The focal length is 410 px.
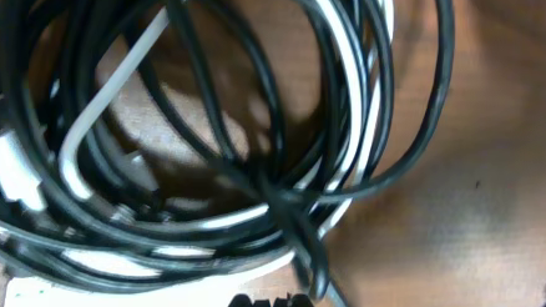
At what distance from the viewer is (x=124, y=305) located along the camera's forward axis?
0.499 ft

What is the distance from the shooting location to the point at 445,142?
175 millimetres

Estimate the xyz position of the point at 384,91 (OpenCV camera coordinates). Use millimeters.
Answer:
(37, -20, 135)

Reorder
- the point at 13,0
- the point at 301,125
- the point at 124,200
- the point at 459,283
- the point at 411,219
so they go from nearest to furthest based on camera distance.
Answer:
the point at 13,0, the point at 124,200, the point at 301,125, the point at 411,219, the point at 459,283

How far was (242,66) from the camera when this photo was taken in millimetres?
134

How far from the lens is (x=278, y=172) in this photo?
14.6 centimetres

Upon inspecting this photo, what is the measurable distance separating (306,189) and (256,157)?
22 millimetres

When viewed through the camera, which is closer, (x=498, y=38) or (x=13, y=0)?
(x=13, y=0)

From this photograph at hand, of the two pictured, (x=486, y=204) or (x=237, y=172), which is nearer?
(x=237, y=172)

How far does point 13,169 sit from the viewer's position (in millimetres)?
105

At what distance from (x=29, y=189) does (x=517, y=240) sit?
231 millimetres

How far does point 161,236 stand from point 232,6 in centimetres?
7.3

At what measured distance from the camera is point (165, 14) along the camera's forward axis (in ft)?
0.359

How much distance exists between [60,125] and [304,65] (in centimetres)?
7.9

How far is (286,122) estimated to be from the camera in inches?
5.76

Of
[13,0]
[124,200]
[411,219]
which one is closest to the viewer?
[13,0]

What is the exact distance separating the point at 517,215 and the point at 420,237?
0.061 m

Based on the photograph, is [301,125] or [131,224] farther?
[301,125]

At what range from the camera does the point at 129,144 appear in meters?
0.131

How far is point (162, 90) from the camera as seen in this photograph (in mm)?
126

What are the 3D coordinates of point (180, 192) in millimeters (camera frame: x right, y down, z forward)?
(-33, 14, 142)

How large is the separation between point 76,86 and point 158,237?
4.8 cm

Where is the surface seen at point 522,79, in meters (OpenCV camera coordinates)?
(0.108, -0.032, 0.176)
